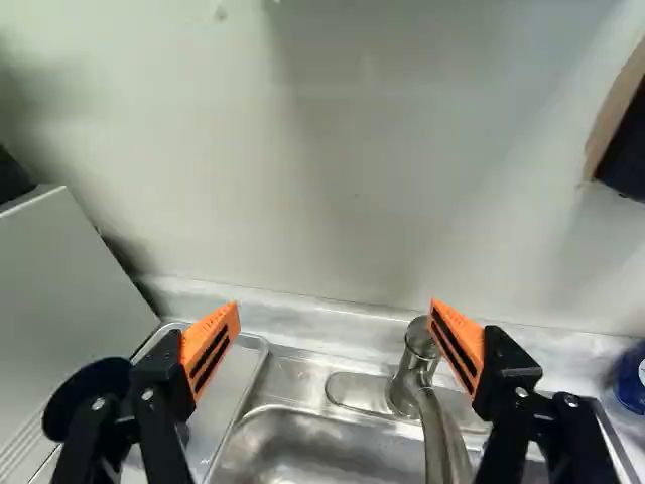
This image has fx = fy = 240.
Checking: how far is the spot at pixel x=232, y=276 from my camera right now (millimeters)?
roughly 463 mm
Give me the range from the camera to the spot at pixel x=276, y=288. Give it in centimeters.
roughly 45.8 cm
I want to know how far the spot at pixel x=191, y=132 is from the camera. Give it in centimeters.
roughly 30.8 cm
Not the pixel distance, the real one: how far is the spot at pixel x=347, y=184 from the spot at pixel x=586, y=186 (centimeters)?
roughly 26.2 cm
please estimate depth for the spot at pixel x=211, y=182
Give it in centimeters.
roughly 34.6 cm
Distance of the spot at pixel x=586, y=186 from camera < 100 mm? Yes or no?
no
